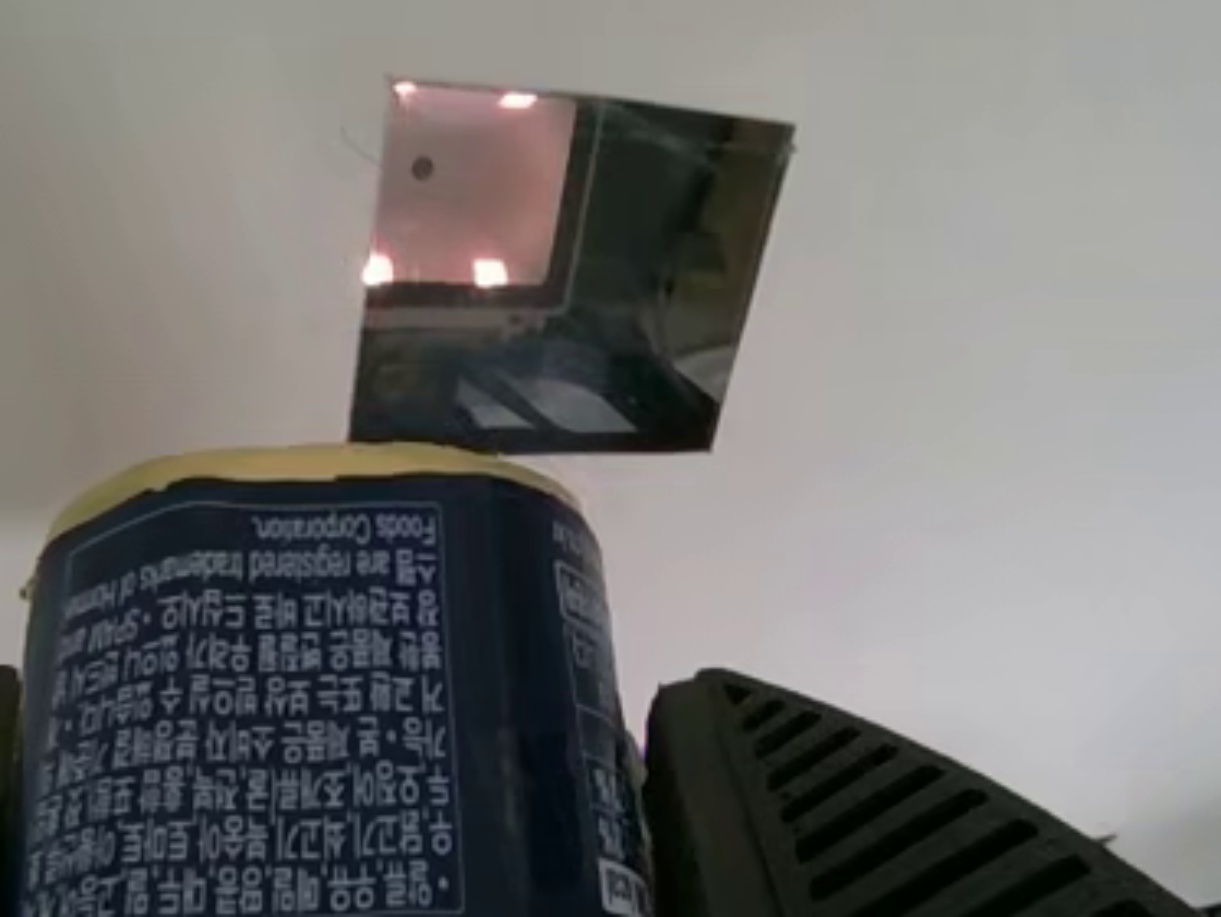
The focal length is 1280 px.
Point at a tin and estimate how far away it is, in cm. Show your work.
Position in the image: (319, 715)
Edges: (19, 861), (643, 823)
Size in pixels = sqrt((643 - 19)**2 + (861 - 823)**2) = 625 px
Actual size ~ 4.9 cm
Distance = focal length * actual size / size in pixels = 1280 * 4.9 / 625 = 10.0 cm
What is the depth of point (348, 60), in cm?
17.7
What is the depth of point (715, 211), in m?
0.209
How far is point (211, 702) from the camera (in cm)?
9.7
